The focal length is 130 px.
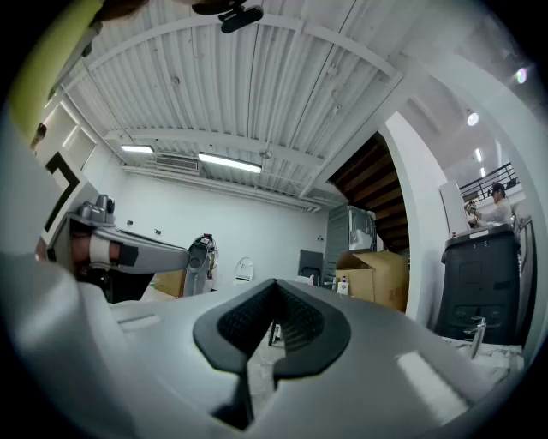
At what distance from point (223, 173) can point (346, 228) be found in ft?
9.82

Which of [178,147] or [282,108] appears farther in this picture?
[178,147]

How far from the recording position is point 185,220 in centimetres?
288.3

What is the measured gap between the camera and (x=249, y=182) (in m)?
3.29

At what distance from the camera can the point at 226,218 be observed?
3.11 m

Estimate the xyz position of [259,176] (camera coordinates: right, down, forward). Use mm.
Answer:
(-402, -964, 2981)

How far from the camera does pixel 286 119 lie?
5.107 feet

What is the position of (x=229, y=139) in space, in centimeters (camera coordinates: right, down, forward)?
(-76.9, -127.1, 187.6)

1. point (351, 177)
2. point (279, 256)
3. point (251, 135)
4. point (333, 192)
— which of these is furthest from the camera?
point (279, 256)

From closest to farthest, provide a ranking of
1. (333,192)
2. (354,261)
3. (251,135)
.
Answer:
1. (354,261)
2. (251,135)
3. (333,192)

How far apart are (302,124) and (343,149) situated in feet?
2.21

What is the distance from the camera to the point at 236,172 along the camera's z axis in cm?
297.1

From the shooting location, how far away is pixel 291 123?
1612 millimetres

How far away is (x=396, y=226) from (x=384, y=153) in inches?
56.86

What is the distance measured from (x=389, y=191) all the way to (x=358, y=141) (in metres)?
1.05

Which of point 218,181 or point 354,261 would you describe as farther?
point 218,181

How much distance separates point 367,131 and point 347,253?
4.749 feet

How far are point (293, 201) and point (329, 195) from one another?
90.1 centimetres

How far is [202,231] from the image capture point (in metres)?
2.90

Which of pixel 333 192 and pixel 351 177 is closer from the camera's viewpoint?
pixel 351 177

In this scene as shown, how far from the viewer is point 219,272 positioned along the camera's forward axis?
8.933 feet

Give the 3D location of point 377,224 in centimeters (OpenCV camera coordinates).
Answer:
(214.6, 15.5, 234.6)

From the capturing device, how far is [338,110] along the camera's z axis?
124.2 cm
